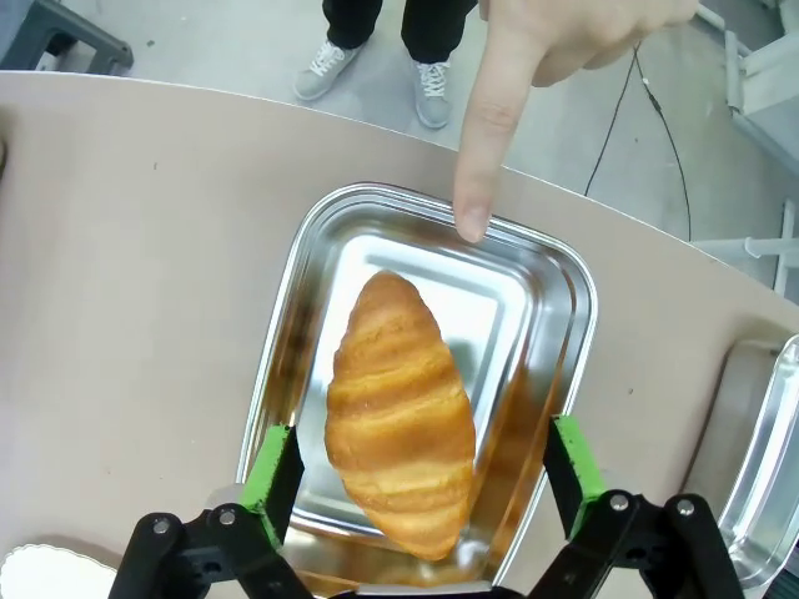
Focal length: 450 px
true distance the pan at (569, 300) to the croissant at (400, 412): 8.9 cm
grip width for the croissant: 6.4 cm
